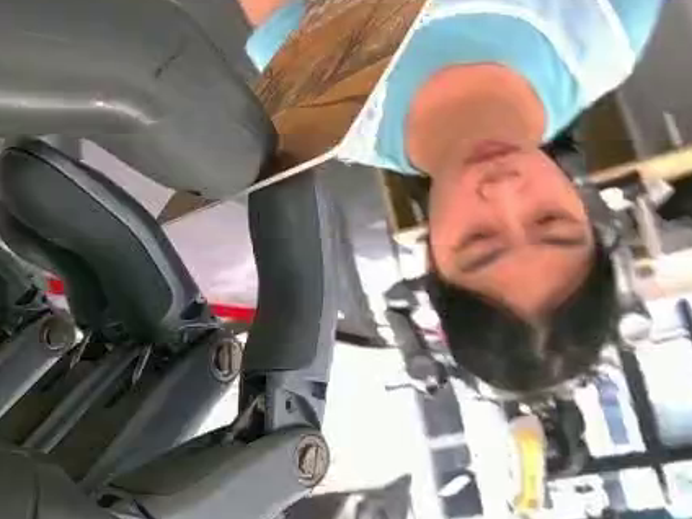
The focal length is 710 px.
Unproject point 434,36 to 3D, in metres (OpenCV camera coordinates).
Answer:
(0.091, -0.234, 0.772)

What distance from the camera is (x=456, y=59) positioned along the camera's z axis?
0.772 meters

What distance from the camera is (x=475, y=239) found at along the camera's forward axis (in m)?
0.662

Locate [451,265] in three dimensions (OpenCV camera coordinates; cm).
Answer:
(9.6, 0.6, 67.9)

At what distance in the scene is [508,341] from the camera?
0.659 m

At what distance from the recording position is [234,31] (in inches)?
93.97

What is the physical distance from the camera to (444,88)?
76.5cm

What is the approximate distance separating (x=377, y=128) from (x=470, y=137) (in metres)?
0.132

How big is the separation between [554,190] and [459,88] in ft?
0.528

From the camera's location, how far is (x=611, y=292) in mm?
674

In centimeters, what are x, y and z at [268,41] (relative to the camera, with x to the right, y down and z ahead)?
(-9.0, -24.6, 80.4)

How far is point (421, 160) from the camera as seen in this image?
2.571ft

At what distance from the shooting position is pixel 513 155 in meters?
0.673

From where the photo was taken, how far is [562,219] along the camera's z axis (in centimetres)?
66.0

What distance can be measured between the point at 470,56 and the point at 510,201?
0.652ft

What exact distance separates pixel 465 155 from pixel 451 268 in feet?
0.359
